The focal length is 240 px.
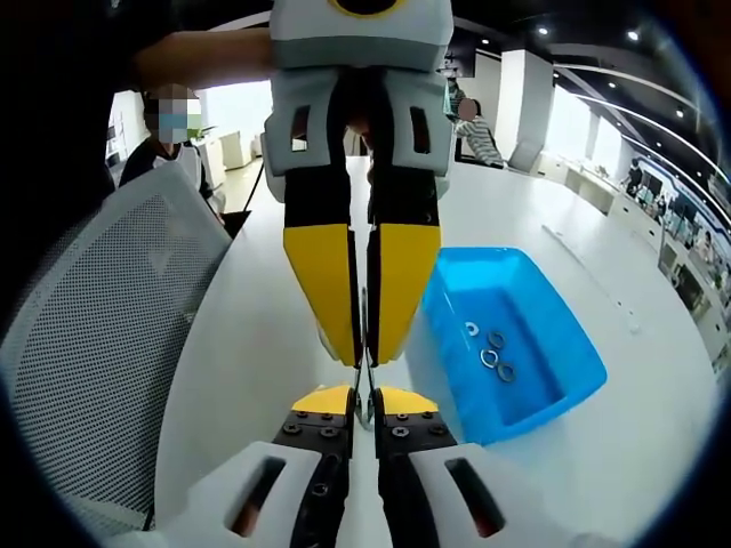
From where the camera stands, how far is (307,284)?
73 millimetres

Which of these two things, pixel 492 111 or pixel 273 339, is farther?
pixel 492 111

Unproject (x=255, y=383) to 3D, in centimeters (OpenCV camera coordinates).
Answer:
(-8.7, 8.1, 16.1)

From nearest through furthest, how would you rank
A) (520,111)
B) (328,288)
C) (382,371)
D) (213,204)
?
(328,288) < (382,371) < (213,204) < (520,111)

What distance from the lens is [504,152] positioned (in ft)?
10.54

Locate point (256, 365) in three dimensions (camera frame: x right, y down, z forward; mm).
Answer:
(-90, 70, 173)

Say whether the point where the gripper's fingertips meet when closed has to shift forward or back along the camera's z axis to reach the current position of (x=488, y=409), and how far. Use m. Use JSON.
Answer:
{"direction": "back", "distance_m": 0.021}

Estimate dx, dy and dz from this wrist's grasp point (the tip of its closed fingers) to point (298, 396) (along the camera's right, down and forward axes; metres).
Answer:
(-0.054, 0.024, 0.032)

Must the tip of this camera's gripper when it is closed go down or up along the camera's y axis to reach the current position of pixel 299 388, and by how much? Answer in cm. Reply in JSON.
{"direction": "down", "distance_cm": 2.0}

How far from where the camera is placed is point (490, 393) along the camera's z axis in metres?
0.11

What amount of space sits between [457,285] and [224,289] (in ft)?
0.83

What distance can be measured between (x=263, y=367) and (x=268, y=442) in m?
0.06

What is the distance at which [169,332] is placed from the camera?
0.19m

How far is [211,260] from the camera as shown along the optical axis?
0.915ft

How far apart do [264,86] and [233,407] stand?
183.29 inches

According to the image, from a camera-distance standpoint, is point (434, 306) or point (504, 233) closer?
point (434, 306)

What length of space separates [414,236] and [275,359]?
0.16 metres

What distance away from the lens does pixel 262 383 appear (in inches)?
6.38

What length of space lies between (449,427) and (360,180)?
0.50 m

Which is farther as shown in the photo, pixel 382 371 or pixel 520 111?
pixel 520 111

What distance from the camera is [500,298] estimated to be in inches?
9.27

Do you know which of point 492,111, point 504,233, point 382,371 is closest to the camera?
point 382,371

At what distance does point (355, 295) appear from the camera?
0.246ft

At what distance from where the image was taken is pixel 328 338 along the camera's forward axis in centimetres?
7.4

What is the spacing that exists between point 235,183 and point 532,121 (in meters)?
4.74

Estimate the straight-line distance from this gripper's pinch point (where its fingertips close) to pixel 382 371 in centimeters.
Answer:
5.3

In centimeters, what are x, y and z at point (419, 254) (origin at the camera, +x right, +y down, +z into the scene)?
(1.7, -0.8, 7.5)
